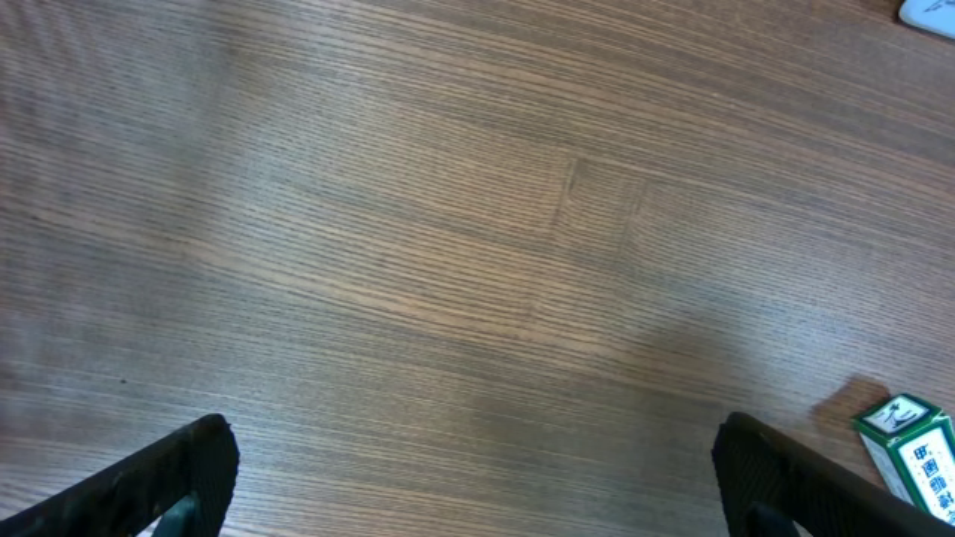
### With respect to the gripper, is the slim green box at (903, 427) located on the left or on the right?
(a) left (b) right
(b) right

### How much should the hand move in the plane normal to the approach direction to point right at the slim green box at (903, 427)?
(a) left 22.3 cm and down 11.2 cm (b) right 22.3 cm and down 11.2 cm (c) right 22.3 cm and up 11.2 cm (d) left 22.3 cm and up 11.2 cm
(b) right 22.3 cm and down 11.2 cm

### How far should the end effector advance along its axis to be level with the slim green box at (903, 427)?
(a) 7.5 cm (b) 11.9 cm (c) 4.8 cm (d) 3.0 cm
(b) 11.9 cm

